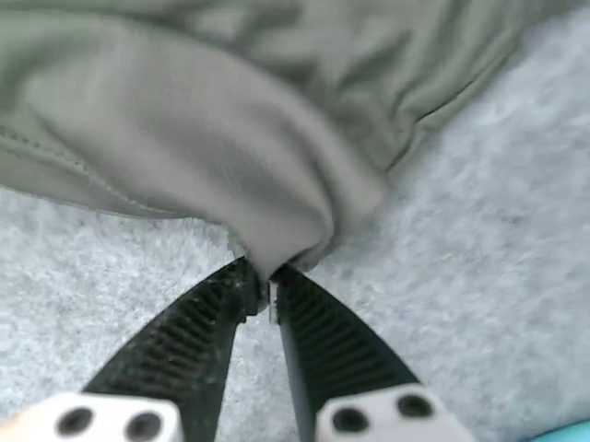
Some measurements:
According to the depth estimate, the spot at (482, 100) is 14.7cm from the camera.
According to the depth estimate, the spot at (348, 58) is 13.6cm from the camera.
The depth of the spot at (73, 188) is 13.7cm.
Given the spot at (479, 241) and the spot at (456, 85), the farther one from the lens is the spot at (479, 241).
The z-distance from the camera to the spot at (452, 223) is 16.2cm.
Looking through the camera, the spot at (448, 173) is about 15.6cm away.
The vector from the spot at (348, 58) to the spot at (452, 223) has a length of 7.4cm.
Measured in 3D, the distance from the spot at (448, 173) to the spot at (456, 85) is 3.3cm.
